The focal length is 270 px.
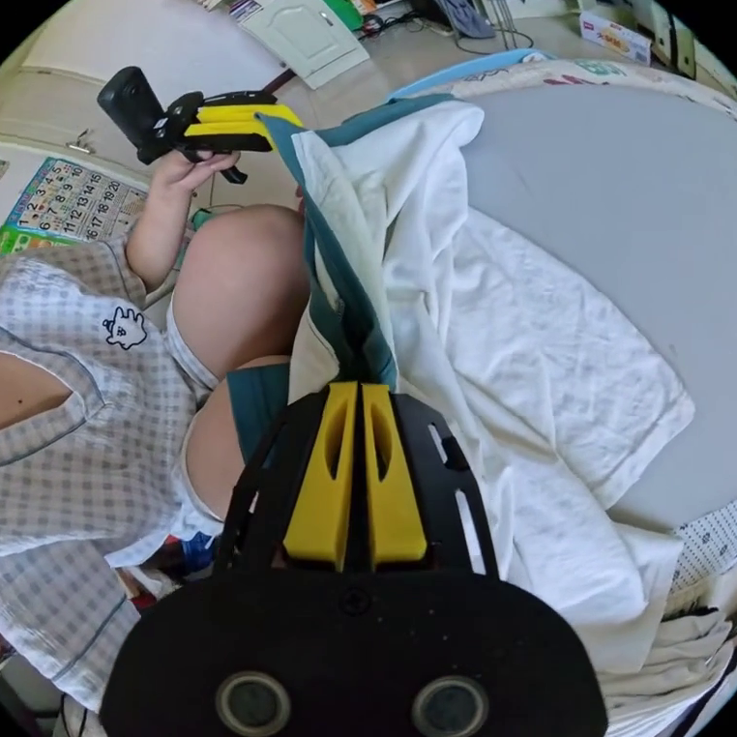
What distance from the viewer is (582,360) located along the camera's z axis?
0.617ft

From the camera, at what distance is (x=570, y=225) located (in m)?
0.20

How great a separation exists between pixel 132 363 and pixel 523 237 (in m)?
0.53

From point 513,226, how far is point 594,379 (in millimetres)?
157

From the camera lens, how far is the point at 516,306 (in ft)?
0.71

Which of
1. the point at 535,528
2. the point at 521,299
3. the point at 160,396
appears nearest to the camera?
the point at 535,528

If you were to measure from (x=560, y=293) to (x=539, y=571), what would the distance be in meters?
0.23

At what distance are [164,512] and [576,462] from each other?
0.51 metres

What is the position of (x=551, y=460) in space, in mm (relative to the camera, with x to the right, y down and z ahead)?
(144, 69, 180)

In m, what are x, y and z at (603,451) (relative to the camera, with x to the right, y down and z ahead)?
(0.191, 0.061, 0.169)

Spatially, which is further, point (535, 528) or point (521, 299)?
point (521, 299)

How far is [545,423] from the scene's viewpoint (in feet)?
0.63

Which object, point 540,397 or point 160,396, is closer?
point 540,397

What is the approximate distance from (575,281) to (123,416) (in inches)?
21.93

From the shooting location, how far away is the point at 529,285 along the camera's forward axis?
21.4cm

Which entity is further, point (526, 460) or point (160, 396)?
point (160, 396)

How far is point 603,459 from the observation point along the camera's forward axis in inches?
6.44

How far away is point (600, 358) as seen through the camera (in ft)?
0.59

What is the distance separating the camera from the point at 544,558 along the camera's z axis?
15.7 centimetres

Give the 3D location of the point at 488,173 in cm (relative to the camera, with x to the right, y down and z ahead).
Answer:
(12.9, -21.2, 24.2)

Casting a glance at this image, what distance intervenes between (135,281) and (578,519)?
0.69 metres

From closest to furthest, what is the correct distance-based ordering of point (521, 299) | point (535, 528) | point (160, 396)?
1. point (535, 528)
2. point (521, 299)
3. point (160, 396)

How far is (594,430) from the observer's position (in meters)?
0.18
